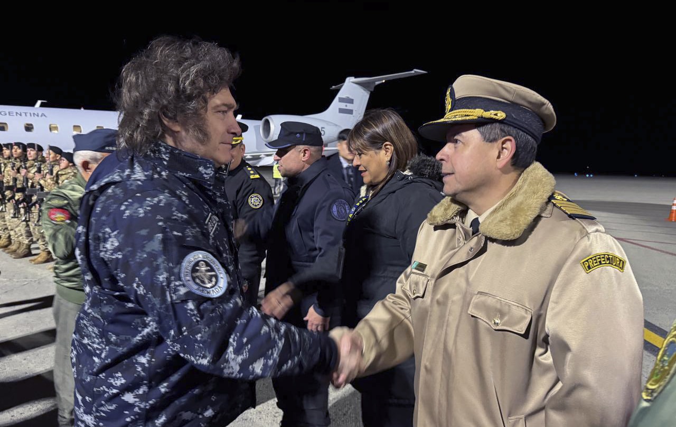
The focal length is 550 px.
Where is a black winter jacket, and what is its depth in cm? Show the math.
Position in the image: (387, 261)
Edges: (369, 393), (412, 159)
Span in pixels = √((412 - 369)² + (393 - 159)²) = 238 px
Actual span ≈ 73.6 cm
Depth = focal length · actual span / span in pixels = 550 · 73.6 / 238 = 170.1 cm
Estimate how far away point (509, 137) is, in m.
1.219
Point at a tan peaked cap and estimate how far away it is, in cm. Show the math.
Position in the image: (493, 107)
Edges: (421, 126), (552, 107)
Span in pixels = √((552 - 421)² + (126 - 107)²) = 132 px
Actual span ≈ 29.7 cm
Depth = focal length · actual span / span in pixels = 550 · 29.7 / 132 = 123.8 cm
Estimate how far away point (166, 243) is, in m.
1.054
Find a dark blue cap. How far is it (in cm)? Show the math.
Position in the image: (297, 135)
Edges: (265, 142), (321, 133)
Span in pixels = √((321 - 265)² + (142 - 133)²) = 57 px
Actual span ≈ 24.1 cm
Depth = focal length · actual span / span in pixels = 550 · 24.1 / 57 = 232.5 cm
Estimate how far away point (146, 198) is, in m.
1.080
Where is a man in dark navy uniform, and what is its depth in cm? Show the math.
Position in the image: (245, 209)
Edges: (240, 122), (255, 304)
Span in pixels = √((255 - 240)² + (304 - 122)²) = 183 px
Actual span ≈ 81.8 cm
Depth = focal length · actual span / span in pixels = 550 · 81.8 / 183 = 245.8 cm
